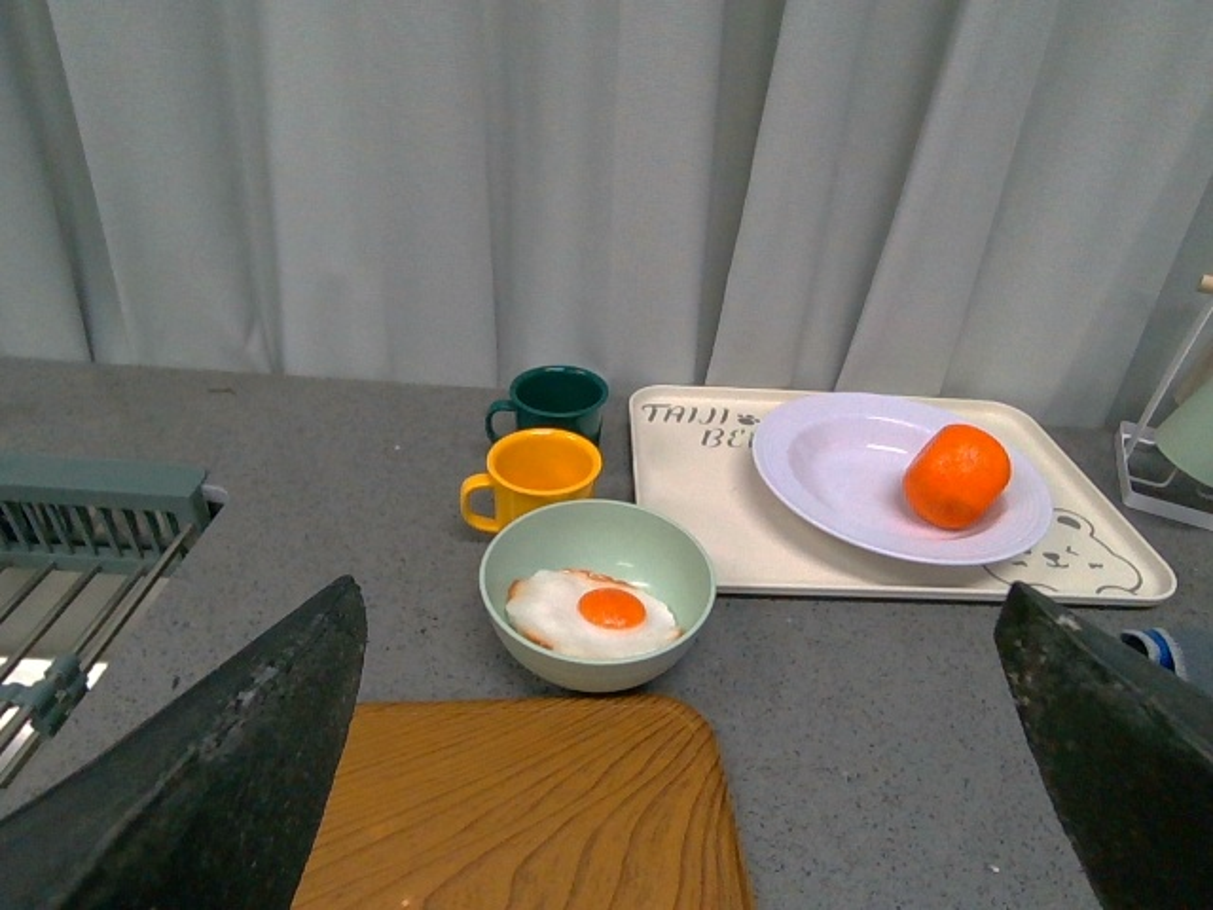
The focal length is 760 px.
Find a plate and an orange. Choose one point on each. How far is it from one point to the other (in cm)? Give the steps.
Plate: at (836, 450), depth ~ 66.4 cm
Orange: at (958, 474), depth ~ 53.6 cm
Difference in the image plane ~ 5.2 cm
Depth difference = 66.4 - 53.6 = 12.8 cm
Straight-line distance = sqrt(difference in the image plane**2 + depth difference**2) = sqrt(5.2**2 + 12.8**2) = 13.8 cm
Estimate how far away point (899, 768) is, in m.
0.398
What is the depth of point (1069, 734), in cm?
8.4
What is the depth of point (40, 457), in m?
0.592
